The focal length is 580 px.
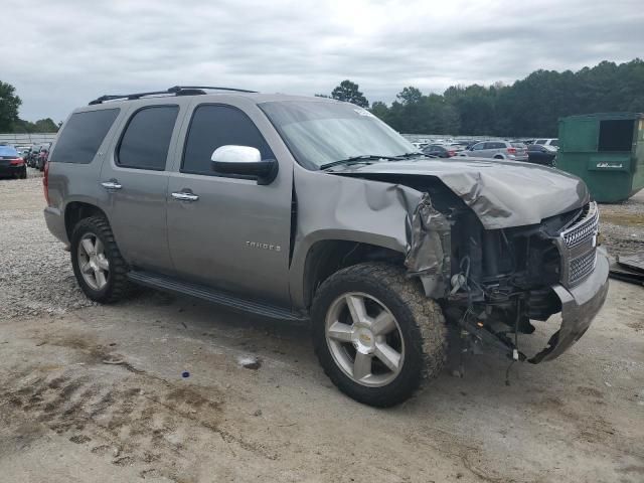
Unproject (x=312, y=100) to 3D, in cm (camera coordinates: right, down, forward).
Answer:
(-8, -118, 484)

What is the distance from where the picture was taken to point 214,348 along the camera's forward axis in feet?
15.1

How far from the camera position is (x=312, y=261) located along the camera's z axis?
3.86 meters

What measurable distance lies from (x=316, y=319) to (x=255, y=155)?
1.14 metres

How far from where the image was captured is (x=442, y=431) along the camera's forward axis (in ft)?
11.0

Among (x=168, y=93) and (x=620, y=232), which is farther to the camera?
(x=620, y=232)

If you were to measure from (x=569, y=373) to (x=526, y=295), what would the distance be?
3.61 feet

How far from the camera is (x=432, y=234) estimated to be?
3238 mm

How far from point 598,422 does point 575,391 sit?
0.41m

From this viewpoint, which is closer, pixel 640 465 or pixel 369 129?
pixel 640 465

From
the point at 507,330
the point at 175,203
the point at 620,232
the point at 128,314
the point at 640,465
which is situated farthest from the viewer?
the point at 620,232

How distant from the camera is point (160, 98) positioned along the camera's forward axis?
16.6 ft

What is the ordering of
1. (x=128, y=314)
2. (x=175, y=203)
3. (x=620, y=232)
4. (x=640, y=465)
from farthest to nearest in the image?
(x=620, y=232) → (x=128, y=314) → (x=175, y=203) → (x=640, y=465)

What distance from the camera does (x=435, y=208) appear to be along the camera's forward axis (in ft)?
11.3

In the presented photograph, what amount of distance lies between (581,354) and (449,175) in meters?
2.15

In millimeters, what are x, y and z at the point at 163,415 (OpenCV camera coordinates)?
(-962, 1054, 3512)

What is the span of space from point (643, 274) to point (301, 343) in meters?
4.17

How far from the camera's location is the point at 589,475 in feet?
9.60

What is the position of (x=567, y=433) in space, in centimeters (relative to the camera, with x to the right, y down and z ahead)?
(141, 110, 333)

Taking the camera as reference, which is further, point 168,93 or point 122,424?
point 168,93

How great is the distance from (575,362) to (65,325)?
4.28 m

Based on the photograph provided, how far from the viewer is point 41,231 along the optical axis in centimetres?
1008

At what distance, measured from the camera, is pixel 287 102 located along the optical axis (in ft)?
14.8
